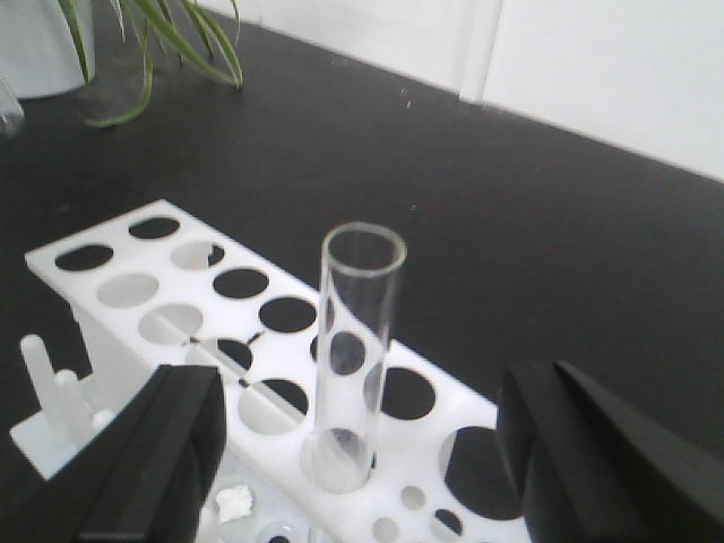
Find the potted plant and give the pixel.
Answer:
(160, 39)

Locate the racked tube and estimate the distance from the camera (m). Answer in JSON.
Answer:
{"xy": [360, 341], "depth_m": 0.135}

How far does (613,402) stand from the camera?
94mm

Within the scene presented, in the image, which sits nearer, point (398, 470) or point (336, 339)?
point (336, 339)

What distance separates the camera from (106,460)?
0.267 ft

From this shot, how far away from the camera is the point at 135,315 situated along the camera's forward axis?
0.22m

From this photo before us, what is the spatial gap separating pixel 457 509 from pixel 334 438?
0.04m

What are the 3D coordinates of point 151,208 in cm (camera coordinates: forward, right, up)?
(28.2, -10.6, 2.1)

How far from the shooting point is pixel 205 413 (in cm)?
10.0

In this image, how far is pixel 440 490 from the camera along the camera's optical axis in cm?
16.8

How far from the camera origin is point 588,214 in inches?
20.24

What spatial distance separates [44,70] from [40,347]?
45.7 centimetres

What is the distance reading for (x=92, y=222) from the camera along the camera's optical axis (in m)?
0.43

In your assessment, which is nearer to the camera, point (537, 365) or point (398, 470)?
point (537, 365)

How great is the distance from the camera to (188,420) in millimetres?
93

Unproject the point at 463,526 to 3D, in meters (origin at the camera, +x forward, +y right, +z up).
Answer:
(0.163, 0.029, -0.079)

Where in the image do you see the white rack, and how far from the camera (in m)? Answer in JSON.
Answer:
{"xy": [130, 292], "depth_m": 0.237}

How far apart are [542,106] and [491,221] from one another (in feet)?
0.82

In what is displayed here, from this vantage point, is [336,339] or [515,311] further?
[515,311]

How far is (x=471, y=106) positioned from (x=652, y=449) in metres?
0.67
